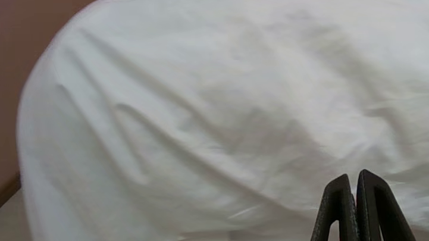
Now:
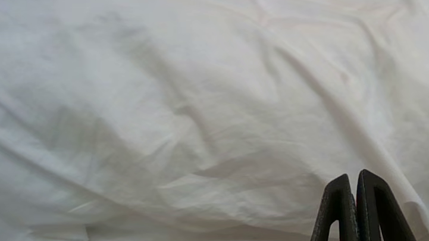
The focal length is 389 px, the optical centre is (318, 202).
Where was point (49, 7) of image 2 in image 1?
[234, 5]
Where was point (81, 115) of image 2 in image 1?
[274, 117]
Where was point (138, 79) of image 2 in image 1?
[330, 79]
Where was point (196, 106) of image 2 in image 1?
[396, 108]
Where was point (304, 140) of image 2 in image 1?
out of view
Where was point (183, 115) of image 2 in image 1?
[377, 117]
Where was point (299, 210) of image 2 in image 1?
out of view
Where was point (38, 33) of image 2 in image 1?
[227, 32]
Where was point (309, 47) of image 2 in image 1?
out of view
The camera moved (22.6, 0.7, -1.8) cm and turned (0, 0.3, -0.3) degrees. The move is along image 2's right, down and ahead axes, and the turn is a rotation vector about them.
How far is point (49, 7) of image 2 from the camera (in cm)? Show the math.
Match in image 1: (234, 5)
Lens distortion: small
With the camera's turn undone = (234, 5) rotated by (0, -0.3, 0.3) degrees = (233, 4)
Disparity in x = 233 - 49 = 184 px
Pixels from centre = 233 - 318 = -85 px
Depth = (focal length · move right - pixels from centre · move ahead) / disparity = (389 · 22.6 - (-85) · (-1.8)) / 184 = (8791.4 - 153) / 184 = 8638.4 / 184 = 46.9 cm
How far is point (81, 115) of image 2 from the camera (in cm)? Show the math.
Match in image 1: (274, 117)
Lens distortion: small
With the camera's turn undone = (274, 117) rotated by (0, -0.3, 0.3) degrees = (272, 117)
Disparity in x = 272 - 81 = 191 px
Pixels from centre = 272 - 318 = -46 px
Depth = (focal length · move right - pixels from centre · move ahead) / disparity = (389 · 22.6 - (-46) · (-1.8)) / 191 = (8791.4 - 82.8) / 191 = 8708.6 / 191 = 45.6 cm
